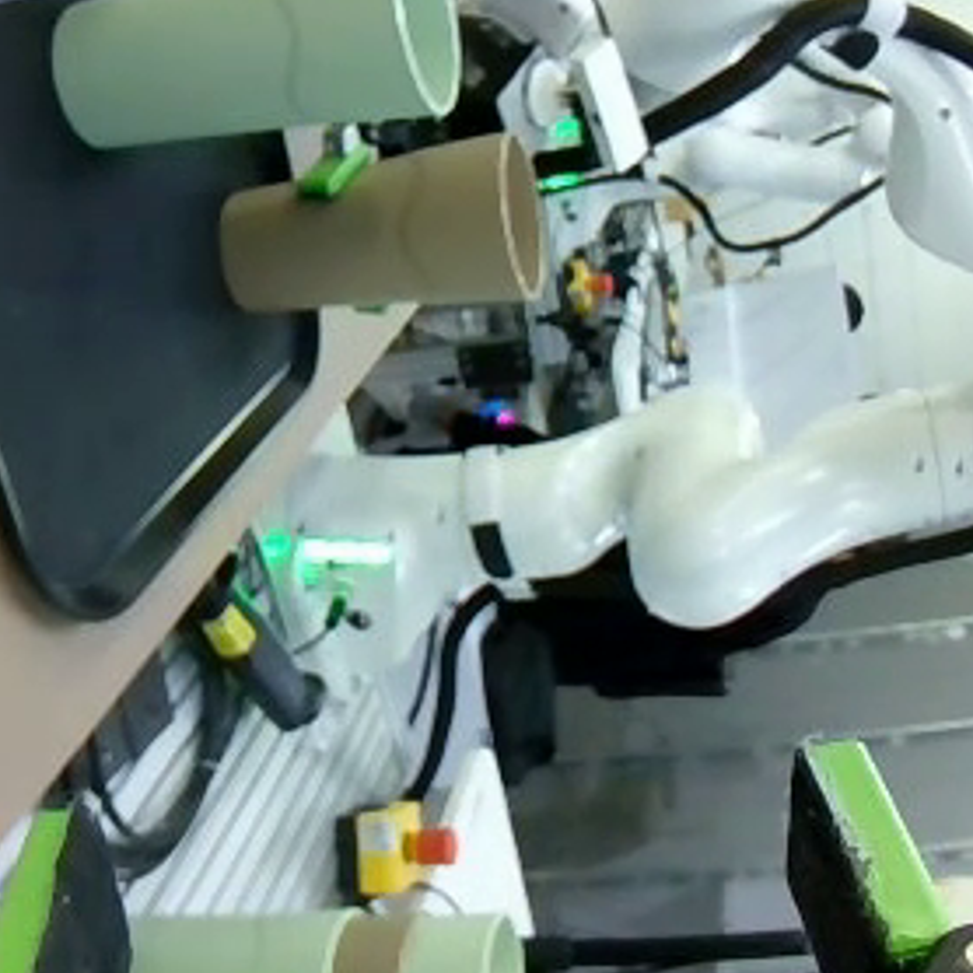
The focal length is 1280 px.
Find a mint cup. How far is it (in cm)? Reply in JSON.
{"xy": [330, 26], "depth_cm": 47.5}
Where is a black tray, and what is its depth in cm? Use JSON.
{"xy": [120, 390], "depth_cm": 55.4}
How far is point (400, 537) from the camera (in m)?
1.016
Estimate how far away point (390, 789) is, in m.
1.212
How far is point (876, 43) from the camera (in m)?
0.752
